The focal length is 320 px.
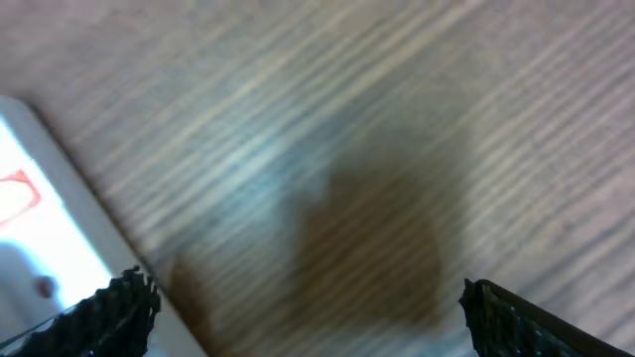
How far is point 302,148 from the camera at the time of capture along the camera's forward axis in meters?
0.121

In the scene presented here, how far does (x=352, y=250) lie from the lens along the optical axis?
118 millimetres

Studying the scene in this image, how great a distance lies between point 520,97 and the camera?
119 mm

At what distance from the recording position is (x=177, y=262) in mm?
120

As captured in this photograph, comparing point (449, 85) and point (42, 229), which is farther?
point (449, 85)

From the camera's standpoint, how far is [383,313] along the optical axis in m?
0.116

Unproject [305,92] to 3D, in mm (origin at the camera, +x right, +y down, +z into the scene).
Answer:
(-4, -32, 123)

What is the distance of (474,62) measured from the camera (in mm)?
121

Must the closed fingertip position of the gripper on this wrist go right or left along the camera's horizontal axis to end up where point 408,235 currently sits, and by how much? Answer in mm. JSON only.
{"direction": "right", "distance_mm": 34}

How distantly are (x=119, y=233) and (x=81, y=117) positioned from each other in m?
0.049

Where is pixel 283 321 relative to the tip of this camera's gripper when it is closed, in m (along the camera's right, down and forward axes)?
(-0.011, 0.018, 0.022)

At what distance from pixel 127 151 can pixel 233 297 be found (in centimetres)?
6.9

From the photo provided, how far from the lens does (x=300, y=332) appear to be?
0.116m

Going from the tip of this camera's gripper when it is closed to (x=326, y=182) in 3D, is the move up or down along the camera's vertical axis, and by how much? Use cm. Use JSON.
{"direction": "up", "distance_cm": 3.3}

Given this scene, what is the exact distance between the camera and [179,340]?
0.106 m

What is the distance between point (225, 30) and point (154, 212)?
7.6 cm

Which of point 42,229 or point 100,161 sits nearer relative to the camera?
point 42,229

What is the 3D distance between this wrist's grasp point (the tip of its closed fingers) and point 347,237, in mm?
29

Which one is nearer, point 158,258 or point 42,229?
point 42,229

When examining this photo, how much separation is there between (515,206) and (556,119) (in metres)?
0.036

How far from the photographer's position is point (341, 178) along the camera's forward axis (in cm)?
12.0

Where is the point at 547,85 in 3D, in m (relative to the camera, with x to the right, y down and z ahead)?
(0.087, -0.034, 0.119)

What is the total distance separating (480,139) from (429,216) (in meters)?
0.035

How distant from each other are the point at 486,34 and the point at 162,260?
0.149m

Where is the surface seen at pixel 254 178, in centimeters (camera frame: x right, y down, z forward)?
(-2.2, 0.0, 12.1)
